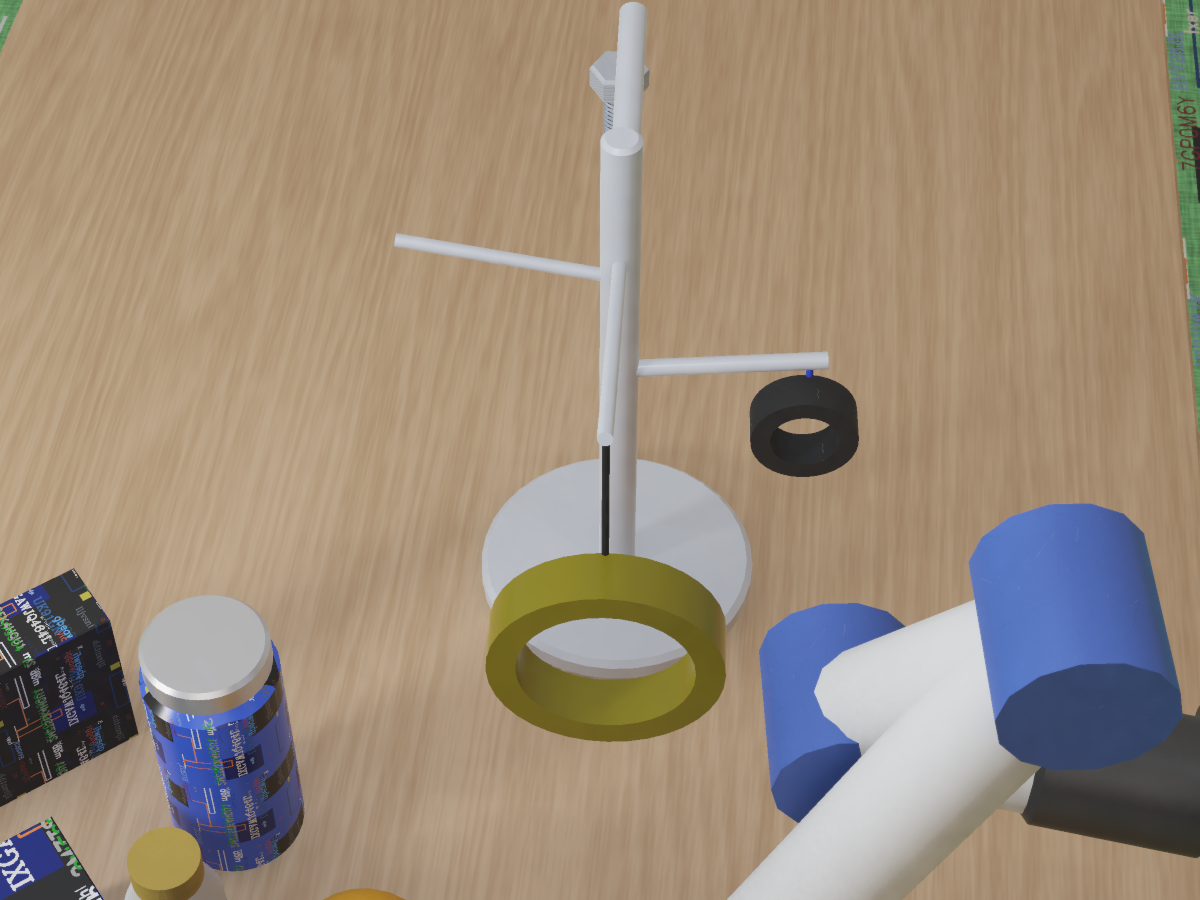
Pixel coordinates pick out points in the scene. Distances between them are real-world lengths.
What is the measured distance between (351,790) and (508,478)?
207mm

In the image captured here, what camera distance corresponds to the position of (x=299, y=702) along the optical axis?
1152 mm

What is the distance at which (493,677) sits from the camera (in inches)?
39.41

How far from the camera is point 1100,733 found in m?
0.728

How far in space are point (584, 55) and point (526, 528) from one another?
0.395 metres

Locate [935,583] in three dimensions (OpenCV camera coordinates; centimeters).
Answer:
(17.0, 6.8, 120.1)

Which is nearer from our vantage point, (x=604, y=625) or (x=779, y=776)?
(x=779, y=776)

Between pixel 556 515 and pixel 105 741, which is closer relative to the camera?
pixel 105 741

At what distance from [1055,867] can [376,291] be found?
50.4 cm

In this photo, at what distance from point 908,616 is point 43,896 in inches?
17.52

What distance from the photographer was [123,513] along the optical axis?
4.037 feet

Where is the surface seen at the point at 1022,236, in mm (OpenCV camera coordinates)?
(244, -124, 1370)

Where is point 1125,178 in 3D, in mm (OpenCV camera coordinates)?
(311, -161, 1403)

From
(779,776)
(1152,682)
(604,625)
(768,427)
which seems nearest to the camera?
(1152,682)

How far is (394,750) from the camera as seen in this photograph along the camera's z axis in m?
1.133

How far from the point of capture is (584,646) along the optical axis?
1.157 metres

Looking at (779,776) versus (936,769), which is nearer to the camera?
(936,769)

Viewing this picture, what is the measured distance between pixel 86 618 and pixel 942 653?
0.455 metres

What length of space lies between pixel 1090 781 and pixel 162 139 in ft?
2.596

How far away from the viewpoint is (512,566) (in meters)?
1.190

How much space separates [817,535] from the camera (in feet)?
4.008

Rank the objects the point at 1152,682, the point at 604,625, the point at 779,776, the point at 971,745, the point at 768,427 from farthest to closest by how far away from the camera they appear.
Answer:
the point at 604,625, the point at 768,427, the point at 779,776, the point at 971,745, the point at 1152,682

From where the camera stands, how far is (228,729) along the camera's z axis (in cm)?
100.0
